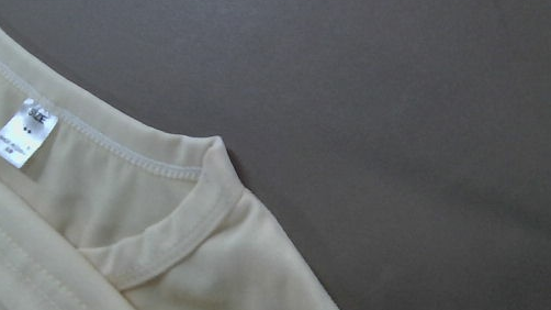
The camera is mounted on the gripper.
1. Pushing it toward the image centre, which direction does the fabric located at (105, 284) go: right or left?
Right
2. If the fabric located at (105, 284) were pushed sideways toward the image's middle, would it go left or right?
Right
